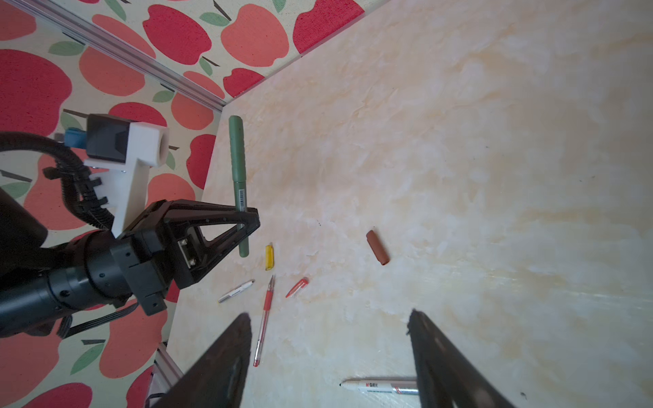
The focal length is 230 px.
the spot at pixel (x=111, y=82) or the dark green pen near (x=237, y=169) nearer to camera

the dark green pen near (x=237, y=169)

